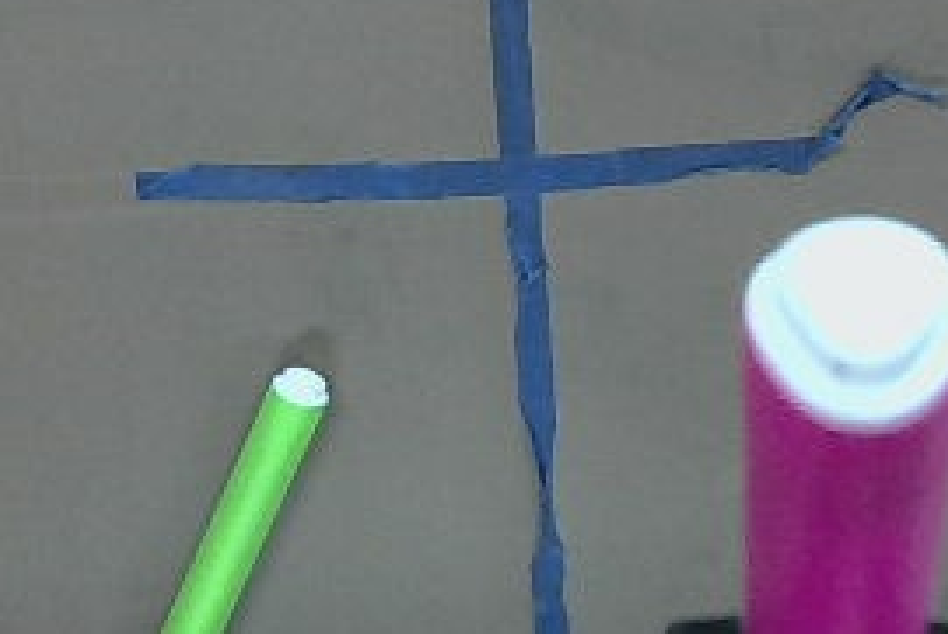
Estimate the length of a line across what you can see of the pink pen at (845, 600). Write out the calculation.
True size ≈ 1.5 cm
Edges: (746, 600), (932, 600)
Size in pixels = 932 − 746 = 186 px
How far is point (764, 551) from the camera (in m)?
0.127
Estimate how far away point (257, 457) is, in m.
0.432
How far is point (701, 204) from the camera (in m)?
0.441
